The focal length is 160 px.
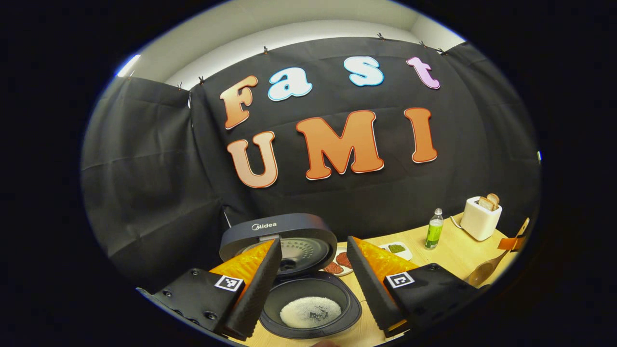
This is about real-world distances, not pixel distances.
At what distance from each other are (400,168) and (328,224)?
0.454m

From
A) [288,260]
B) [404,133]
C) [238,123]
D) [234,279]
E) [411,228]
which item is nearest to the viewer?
[234,279]

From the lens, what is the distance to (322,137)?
2.126 ft

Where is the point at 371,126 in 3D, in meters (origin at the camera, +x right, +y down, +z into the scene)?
(0.268, -0.245, 0.597)

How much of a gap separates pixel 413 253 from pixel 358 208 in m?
0.355

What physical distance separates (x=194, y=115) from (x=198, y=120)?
0.230 feet

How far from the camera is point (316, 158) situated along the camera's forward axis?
674 mm

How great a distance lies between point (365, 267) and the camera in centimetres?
8.6

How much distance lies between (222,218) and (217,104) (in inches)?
34.75

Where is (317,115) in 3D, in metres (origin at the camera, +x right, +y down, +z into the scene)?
(0.037, -0.307, 0.647)

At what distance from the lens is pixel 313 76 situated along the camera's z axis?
625 mm

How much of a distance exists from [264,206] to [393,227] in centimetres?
71.5

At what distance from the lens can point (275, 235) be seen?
0.668 ft

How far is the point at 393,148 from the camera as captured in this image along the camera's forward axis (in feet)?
1.971

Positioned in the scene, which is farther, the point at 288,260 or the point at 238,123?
the point at 238,123

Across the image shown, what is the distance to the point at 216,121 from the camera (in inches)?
32.04

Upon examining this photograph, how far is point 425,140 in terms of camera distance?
22.13 inches

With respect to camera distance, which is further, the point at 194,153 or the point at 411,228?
the point at 194,153

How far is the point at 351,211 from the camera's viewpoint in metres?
0.684

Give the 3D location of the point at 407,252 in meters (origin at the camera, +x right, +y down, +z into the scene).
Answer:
(0.404, 0.358, 0.469)

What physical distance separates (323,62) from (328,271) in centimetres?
108.9

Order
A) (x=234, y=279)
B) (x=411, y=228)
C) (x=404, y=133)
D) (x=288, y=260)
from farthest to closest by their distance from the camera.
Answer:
(x=411, y=228), (x=404, y=133), (x=288, y=260), (x=234, y=279)

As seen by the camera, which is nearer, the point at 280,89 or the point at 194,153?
the point at 280,89
